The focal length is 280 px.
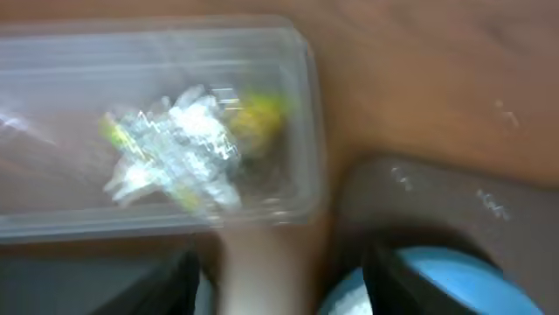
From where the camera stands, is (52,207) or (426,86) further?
(426,86)

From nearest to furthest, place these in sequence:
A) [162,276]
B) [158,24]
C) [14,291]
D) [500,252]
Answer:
1. [162,276]
2. [14,291]
3. [500,252]
4. [158,24]

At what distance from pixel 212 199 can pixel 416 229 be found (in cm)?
19.6

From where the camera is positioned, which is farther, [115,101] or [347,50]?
[347,50]

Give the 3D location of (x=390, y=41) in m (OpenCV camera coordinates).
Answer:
(0.123, -0.130, 0.317)

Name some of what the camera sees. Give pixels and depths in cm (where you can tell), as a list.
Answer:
- clear tub [287,80]
- wrapper scraps [174,149]: 26.8 cm

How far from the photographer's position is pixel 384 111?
29.8 cm

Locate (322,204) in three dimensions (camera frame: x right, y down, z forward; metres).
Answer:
(0.039, 0.044, 0.273)

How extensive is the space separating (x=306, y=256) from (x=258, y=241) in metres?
0.047

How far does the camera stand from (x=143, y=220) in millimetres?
260

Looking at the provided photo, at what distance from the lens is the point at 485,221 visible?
0.908 ft

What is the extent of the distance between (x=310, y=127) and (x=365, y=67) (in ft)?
0.305

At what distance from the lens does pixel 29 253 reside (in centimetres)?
24.8

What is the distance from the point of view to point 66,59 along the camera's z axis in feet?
0.949

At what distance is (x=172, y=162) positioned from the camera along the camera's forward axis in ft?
0.875

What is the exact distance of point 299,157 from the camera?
282 millimetres

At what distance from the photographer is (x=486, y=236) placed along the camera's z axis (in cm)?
27.4
